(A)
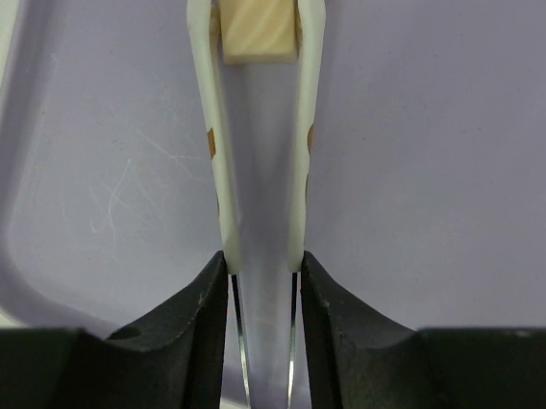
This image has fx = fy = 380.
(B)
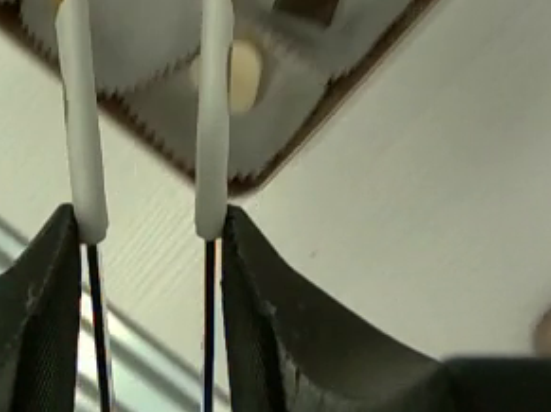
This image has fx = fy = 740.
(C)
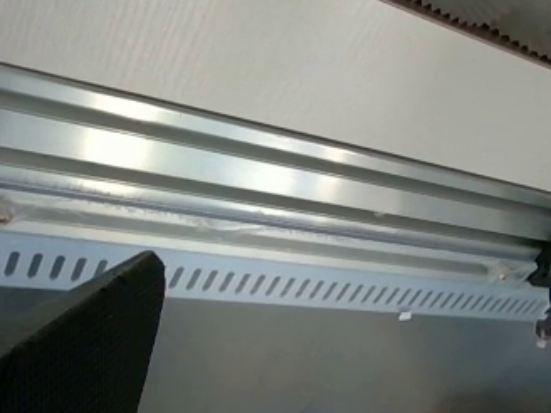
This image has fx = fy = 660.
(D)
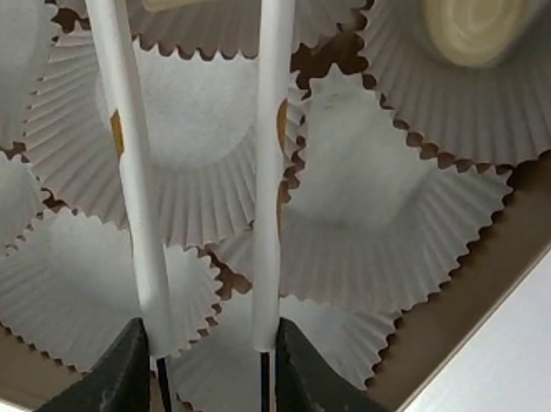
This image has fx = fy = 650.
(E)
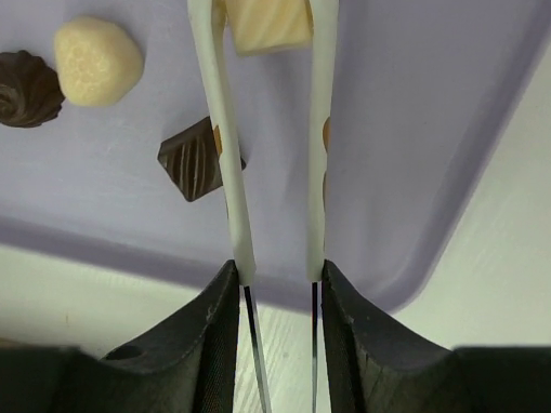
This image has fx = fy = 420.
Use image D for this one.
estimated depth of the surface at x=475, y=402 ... 25.7cm
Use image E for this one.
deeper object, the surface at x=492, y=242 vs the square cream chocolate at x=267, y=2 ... the surface at x=492, y=242
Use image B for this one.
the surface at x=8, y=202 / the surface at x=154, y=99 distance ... 10.5cm
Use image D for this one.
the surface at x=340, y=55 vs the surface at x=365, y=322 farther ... the surface at x=365, y=322
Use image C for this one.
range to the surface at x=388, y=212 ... 41.3cm
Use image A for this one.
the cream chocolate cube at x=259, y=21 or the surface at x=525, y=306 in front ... the cream chocolate cube at x=259, y=21
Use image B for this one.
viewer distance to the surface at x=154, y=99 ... 31.4cm
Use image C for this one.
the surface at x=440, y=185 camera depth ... 41.2cm
